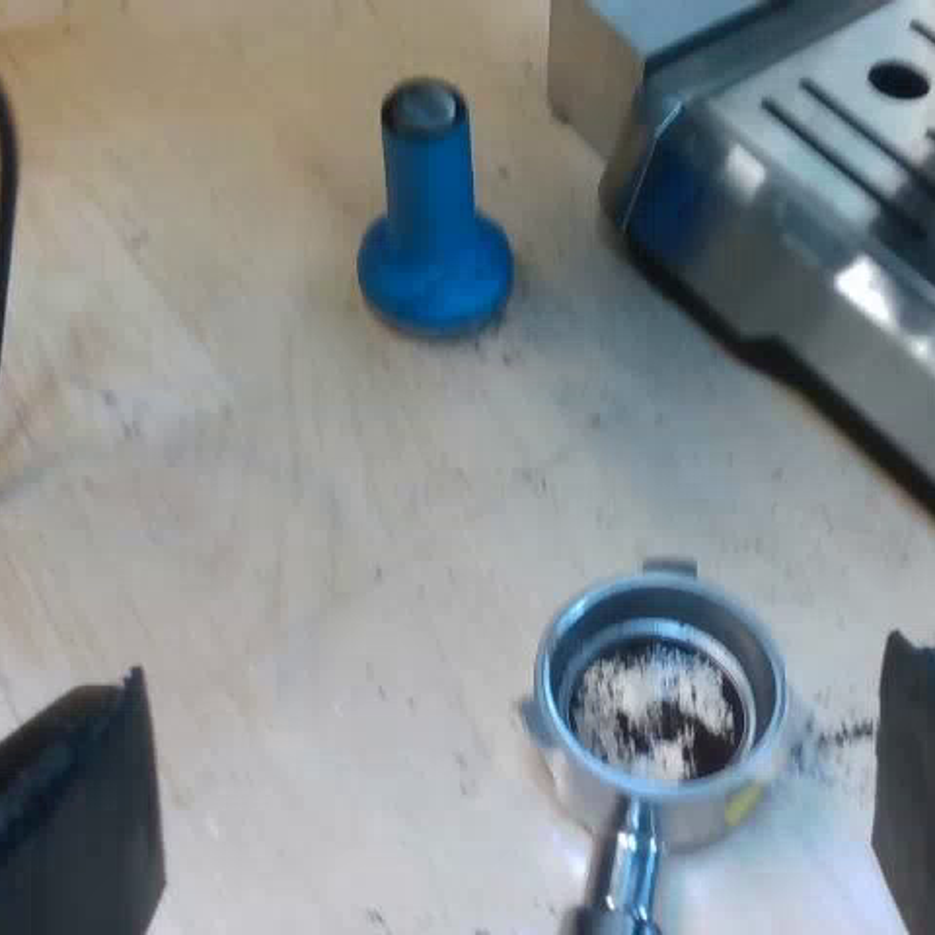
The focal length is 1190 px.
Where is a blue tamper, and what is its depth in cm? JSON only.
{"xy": [433, 261], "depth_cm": 37.1}
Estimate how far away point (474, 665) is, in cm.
32.4
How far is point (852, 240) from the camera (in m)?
0.33
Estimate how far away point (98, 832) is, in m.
0.09
